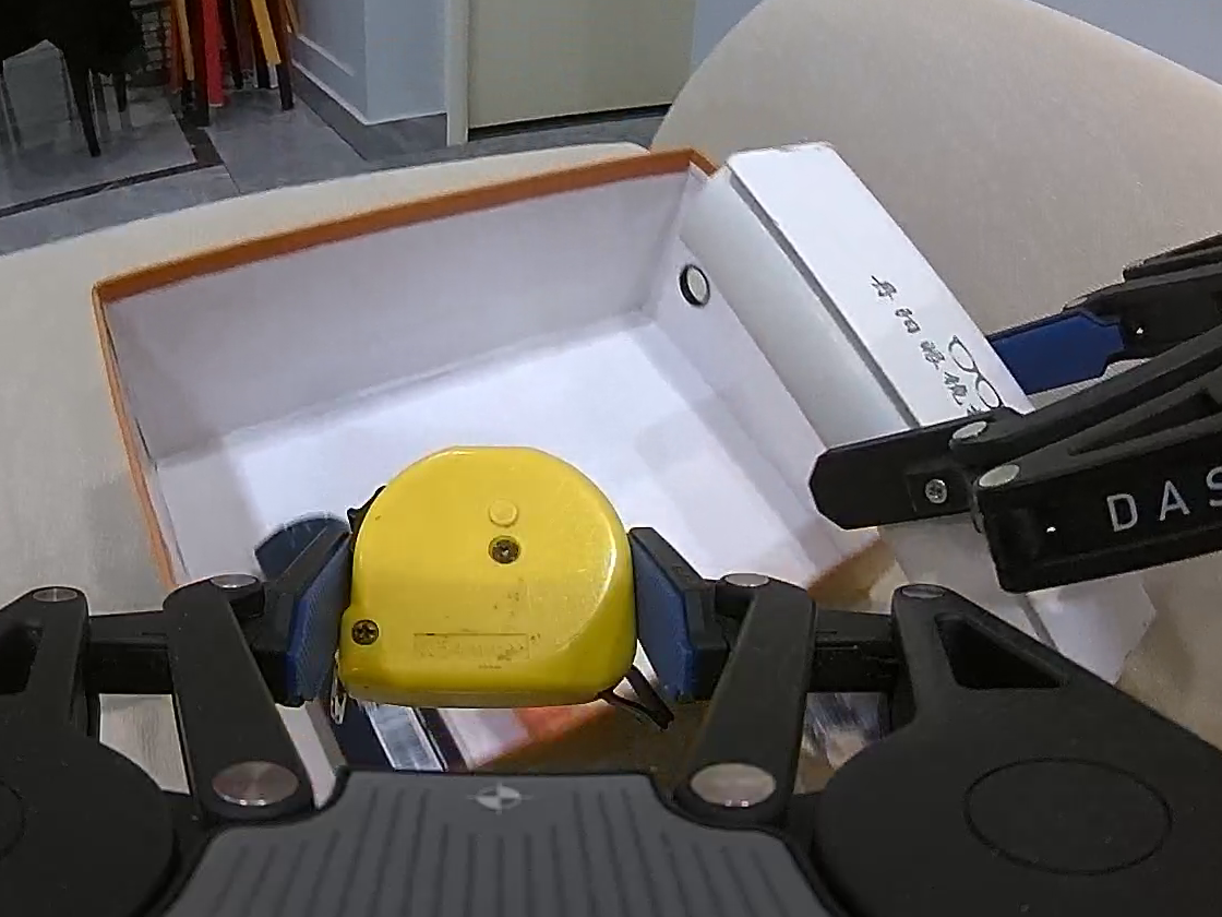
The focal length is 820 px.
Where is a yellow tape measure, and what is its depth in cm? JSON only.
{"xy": [490, 561], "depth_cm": 12.6}
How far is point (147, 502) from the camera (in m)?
0.23
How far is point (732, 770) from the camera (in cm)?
6.3
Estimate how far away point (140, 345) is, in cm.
29.8
